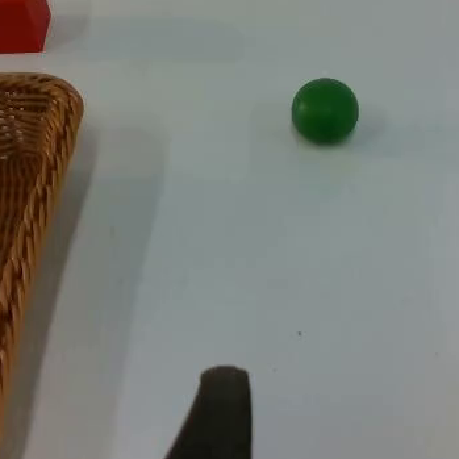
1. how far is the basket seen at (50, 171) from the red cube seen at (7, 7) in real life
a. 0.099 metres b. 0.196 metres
b. 0.196 metres
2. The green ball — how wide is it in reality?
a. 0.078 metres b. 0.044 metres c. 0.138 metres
b. 0.044 metres
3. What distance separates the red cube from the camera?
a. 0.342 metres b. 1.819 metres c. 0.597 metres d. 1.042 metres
c. 0.597 metres
